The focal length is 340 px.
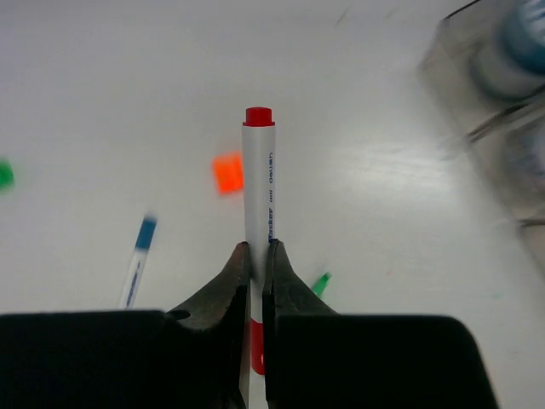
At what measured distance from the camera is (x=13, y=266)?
0.341 meters

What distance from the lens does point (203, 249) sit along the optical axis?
309 mm

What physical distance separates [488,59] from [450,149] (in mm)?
74

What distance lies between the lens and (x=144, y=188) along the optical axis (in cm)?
32.6

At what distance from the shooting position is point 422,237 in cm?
27.8

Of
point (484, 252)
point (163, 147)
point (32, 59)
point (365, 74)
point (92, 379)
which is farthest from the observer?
point (32, 59)

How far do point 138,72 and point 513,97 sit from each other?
33.6 centimetres

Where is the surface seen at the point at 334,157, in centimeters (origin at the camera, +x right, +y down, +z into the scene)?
(5.3, -4.4, 29.9)

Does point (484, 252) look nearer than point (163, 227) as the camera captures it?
Yes

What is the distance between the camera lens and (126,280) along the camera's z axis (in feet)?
1.039

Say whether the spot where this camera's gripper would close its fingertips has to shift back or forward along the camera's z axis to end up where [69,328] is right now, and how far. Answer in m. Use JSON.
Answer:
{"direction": "back", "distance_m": 0.116}

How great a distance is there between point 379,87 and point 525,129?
0.119 m

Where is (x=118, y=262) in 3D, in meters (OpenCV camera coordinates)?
(-0.149, 0.053, 0.322)

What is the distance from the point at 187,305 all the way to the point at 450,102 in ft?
0.925

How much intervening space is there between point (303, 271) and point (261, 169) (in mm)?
182

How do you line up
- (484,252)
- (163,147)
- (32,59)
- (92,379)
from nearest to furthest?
(92,379) < (484,252) < (163,147) < (32,59)

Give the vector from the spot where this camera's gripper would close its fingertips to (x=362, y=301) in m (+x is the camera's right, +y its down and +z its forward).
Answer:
(0.079, 0.059, 0.131)

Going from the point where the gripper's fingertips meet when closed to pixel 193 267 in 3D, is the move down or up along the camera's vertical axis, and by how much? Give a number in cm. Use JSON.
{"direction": "down", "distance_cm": 3.7}

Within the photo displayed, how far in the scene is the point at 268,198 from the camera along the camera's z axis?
0.430 feet

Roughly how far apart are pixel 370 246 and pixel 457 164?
0.100m

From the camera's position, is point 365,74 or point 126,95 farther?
point 126,95

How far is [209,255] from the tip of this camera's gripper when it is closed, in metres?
0.169

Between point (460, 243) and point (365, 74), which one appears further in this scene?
point (365, 74)

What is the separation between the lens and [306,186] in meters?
0.300

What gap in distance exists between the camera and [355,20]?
0.311 metres

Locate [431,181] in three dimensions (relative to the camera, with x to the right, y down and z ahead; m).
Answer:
(0.132, -0.021, 0.282)

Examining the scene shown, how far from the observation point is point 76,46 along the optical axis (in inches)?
14.19
